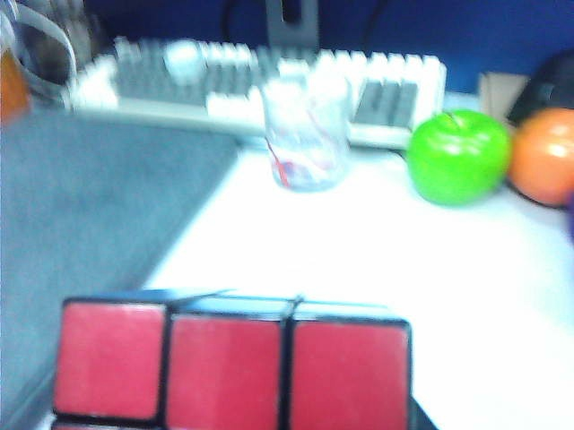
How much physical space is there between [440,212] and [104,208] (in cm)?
29.2

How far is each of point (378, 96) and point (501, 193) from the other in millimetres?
162

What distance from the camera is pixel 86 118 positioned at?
0.483 meters

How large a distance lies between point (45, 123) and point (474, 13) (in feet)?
1.664

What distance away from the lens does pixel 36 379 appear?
0.752 ft

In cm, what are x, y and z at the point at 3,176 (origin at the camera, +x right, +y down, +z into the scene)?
(-27.8, -3.6, 39.3)

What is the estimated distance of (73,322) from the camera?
6.6 centimetres

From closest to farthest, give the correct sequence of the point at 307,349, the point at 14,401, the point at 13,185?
the point at 307,349, the point at 14,401, the point at 13,185

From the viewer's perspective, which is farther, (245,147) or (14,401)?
(245,147)

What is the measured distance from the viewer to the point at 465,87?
521 millimetres

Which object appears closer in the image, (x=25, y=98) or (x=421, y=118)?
(x=421, y=118)

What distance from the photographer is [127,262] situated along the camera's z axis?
298mm

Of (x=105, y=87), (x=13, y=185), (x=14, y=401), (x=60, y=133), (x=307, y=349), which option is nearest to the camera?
(x=307, y=349)

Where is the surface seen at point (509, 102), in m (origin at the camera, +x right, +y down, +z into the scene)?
(0.249, -0.127, 0.469)

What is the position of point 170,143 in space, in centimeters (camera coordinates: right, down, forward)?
(-12.7, -7.4, 42.9)

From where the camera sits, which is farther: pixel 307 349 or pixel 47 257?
pixel 47 257

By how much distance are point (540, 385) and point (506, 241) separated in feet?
0.416

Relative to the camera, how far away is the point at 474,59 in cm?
49.7

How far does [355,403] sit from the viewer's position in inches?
2.45

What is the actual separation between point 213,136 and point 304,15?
0.194 m

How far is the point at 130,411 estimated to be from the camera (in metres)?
0.064

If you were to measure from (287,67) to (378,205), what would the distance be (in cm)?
22.8

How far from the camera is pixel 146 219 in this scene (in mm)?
336
